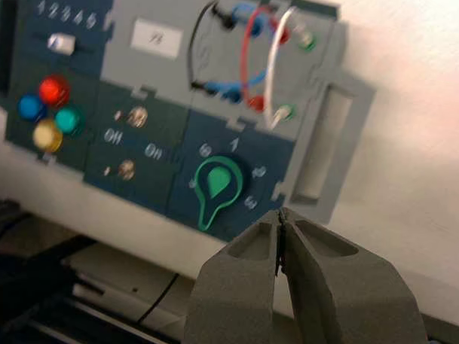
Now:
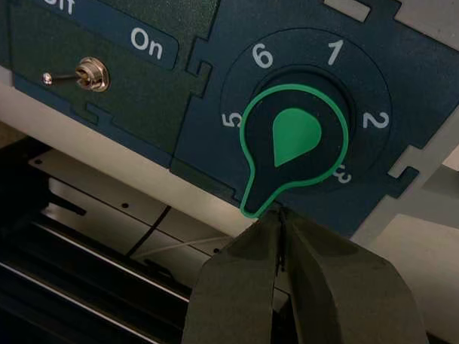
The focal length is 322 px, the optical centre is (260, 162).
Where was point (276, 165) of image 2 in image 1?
[212, 197]
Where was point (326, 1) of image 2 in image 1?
[226, 126]
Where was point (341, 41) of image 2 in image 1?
[237, 138]
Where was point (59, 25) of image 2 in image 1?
[112, 148]
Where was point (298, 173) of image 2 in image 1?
[222, 199]
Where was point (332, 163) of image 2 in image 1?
[236, 191]
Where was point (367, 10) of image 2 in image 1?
[244, 126]
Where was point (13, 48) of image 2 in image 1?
[87, 162]
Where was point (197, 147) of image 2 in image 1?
[178, 200]
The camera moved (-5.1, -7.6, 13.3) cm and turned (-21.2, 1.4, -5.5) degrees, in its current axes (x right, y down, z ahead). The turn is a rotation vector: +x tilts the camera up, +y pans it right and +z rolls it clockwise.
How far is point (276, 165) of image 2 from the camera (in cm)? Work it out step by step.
Match in image 1: (212, 197)
Lens distortion: small
With the camera's turn undone = (212, 197) rotated by (21.2, -1.4, 5.5) degrees = (205, 70)
Parallax in y = 70 - 165 = -95 px
Pixels from centre = 70 - 162 = -92 px
Depth = (focal length * move down - pixels from centre * move ahead) / parallax = (322 * (-7.6) - (-92) * 13.3) / (-95) = (-2447.2 - (-1223.6)) / (-95) = -1223.6 / (-95) = 12.9 cm
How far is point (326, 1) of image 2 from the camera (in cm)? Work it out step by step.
Match in image 1: (226, 126)
Lens distortion: small
With the camera's turn undone = (226, 126) rotated by (21.2, -1.4, 5.5) degrees = (224, -10)
Parallax in x = 224 - 326 = -102 px
Pixels from centre = 224 - 260 = -36 px
Depth = (focal length * move right - pixels from centre * move ahead) / parallax = (322 * (-5.1) - (-36) * 13.3) / (-102) = (-1642.2 - (-478.8)) / (-102) = -1163.4 / (-102) = 11.4 cm
